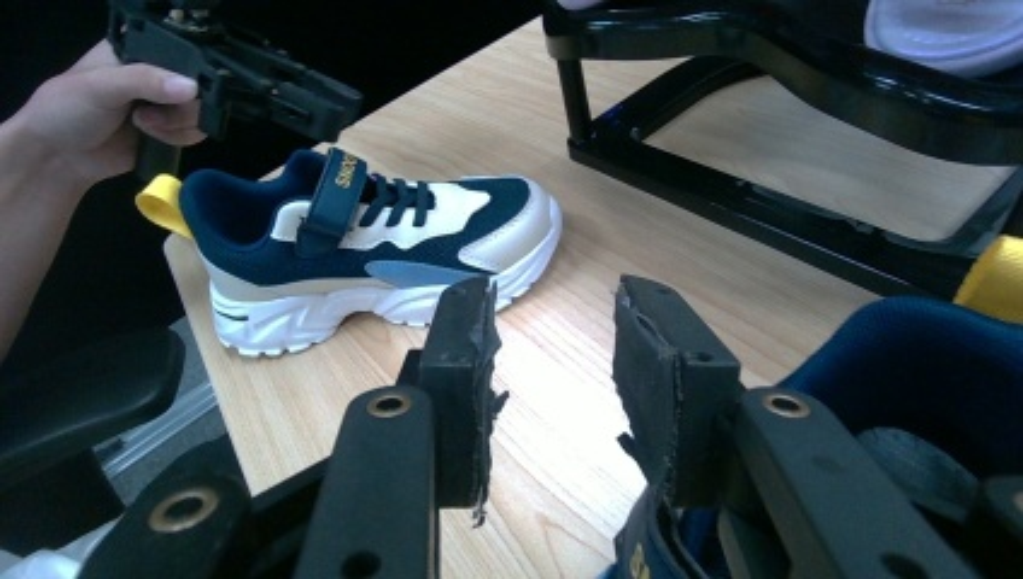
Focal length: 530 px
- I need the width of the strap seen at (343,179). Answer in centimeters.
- 1.9 cm
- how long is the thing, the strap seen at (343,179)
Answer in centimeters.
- 5.7 cm
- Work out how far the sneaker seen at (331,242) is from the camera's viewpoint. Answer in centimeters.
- 26.9 cm
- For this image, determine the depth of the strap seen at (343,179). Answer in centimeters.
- 26.8 cm
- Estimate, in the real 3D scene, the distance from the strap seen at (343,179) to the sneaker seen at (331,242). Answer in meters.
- 0.033 m
